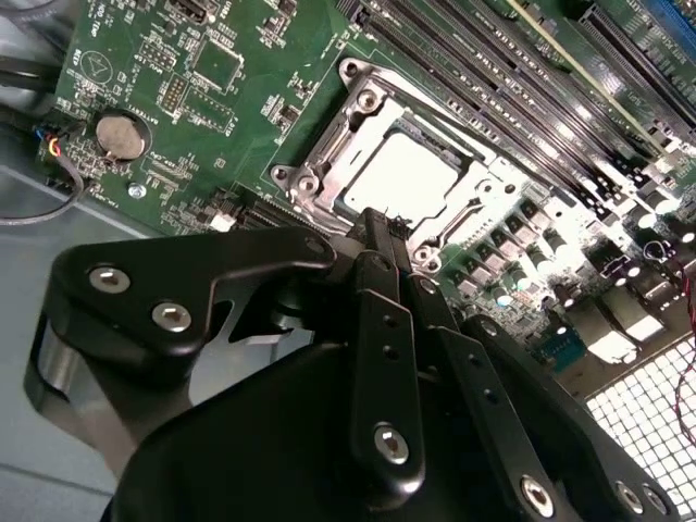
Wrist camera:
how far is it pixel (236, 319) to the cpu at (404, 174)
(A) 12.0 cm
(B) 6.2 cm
A

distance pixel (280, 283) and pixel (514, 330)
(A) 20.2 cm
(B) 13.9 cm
A

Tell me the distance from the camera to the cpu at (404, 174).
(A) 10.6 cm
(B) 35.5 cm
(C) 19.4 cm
C

